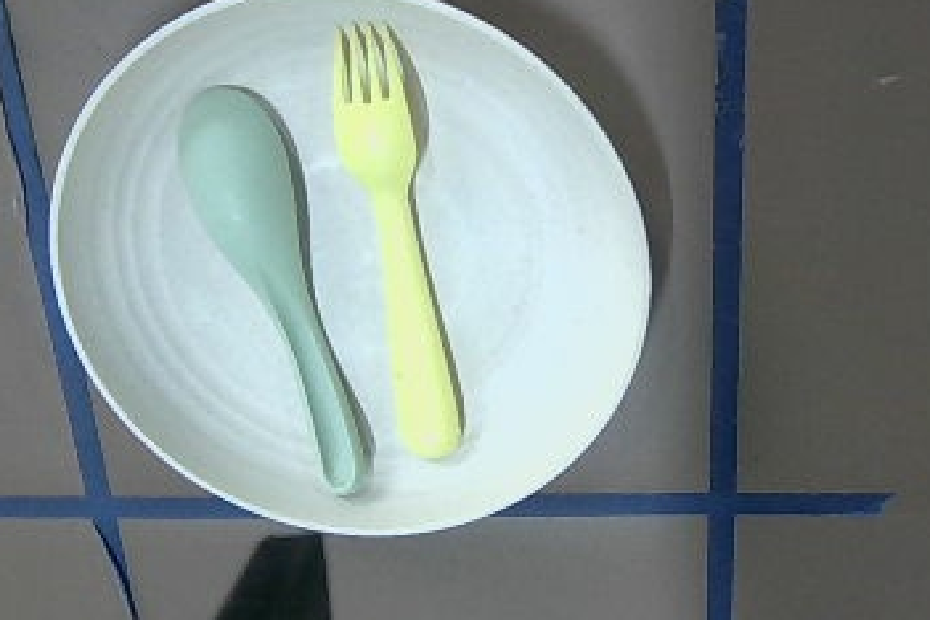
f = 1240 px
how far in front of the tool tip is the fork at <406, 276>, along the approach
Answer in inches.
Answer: Looks like 10.3 inches.
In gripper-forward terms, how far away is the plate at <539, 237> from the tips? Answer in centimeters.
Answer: Estimated 26.8 centimeters.
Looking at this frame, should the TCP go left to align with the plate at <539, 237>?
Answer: yep
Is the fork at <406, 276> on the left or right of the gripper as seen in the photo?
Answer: Left, judging by the image.
